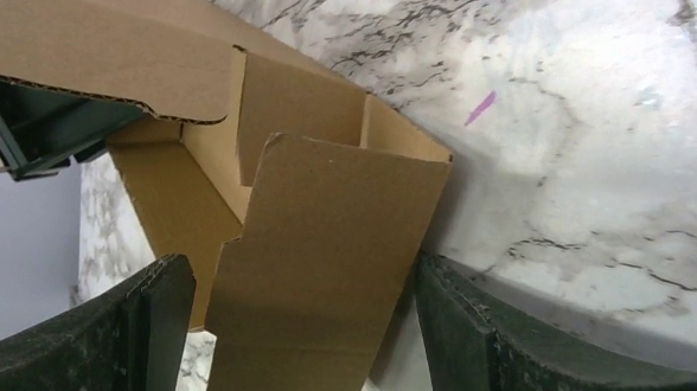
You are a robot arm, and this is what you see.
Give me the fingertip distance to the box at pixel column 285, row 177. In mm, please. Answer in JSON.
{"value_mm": 39}
